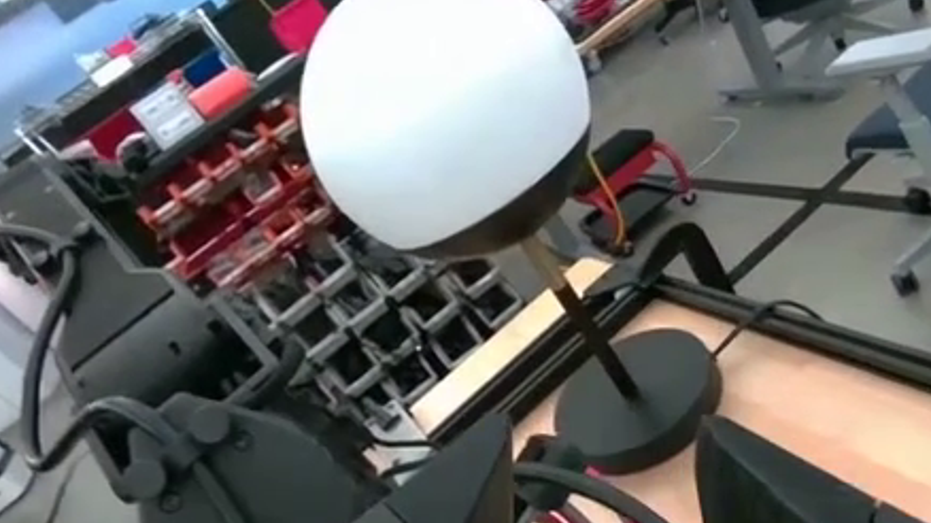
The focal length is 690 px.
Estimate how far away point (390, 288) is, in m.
2.245
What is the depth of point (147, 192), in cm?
195.1
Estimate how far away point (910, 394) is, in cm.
47.5
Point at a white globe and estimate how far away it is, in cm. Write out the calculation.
Location: (443, 88)
Opposite edges: (302, 108), (589, 108)
Apparent size = 589 - 302 = 287 px
Actual size: about 18.5 cm
Depth = focal length * actual size / apparent size = 690 * 18.5 / 287 = 44.5 cm
